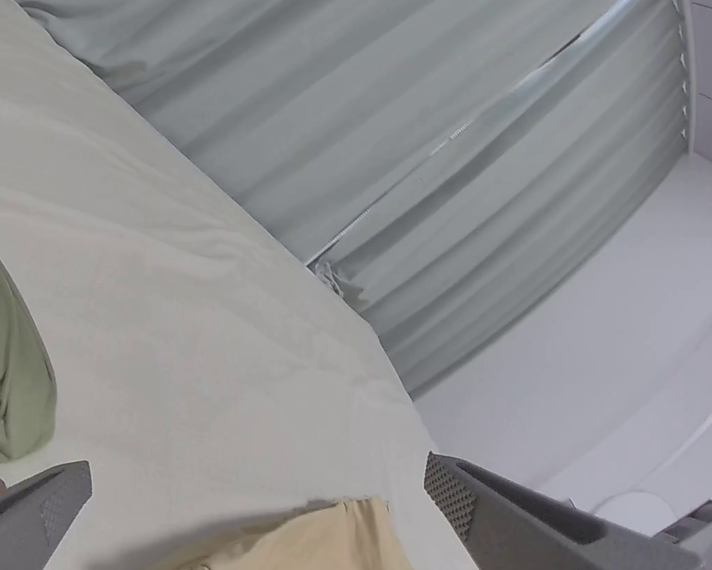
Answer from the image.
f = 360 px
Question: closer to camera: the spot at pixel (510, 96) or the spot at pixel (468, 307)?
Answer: the spot at pixel (510, 96)

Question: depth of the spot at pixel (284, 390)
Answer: 51.0 cm

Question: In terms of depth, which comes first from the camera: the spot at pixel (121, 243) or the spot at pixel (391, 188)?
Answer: the spot at pixel (121, 243)

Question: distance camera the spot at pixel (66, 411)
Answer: 18.1 cm

